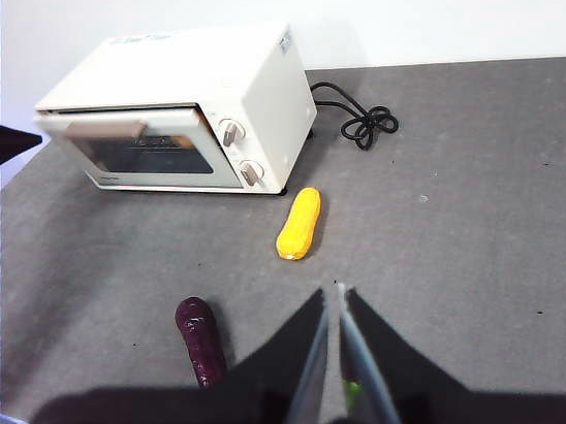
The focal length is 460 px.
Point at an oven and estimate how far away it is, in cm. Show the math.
Position in the image: (187, 77)
Opposite edges: (35, 108), (315, 108)
Size in the image = 315 - 35 = 280 px
True size ≈ 42.7 cm
Distance = focal length * true size / size in the image = 460 * 42.7 / 280 = 70.2 cm
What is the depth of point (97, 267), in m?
0.731
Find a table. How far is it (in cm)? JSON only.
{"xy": [516, 191], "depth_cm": 64.9}
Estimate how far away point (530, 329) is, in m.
0.513
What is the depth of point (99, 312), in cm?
66.8
